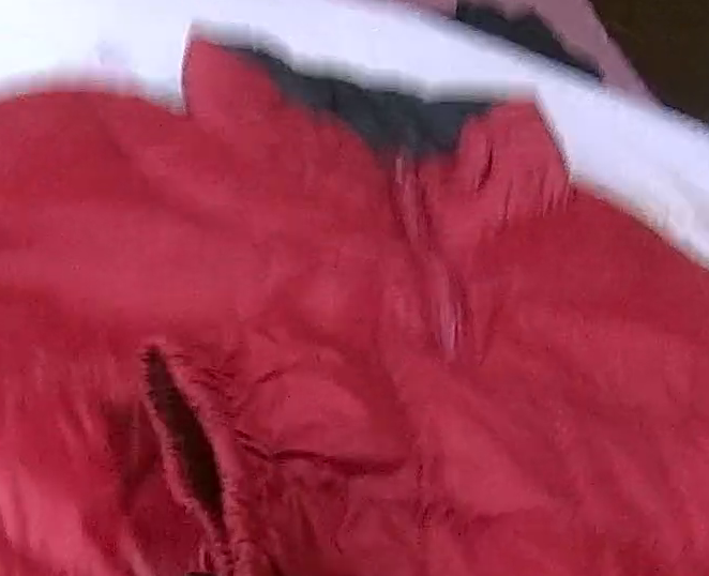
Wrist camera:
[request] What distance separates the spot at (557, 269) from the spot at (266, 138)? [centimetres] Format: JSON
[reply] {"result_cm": 11.9}
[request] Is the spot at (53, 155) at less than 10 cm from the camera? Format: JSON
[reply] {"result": false}
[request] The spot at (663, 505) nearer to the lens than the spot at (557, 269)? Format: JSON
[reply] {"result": true}
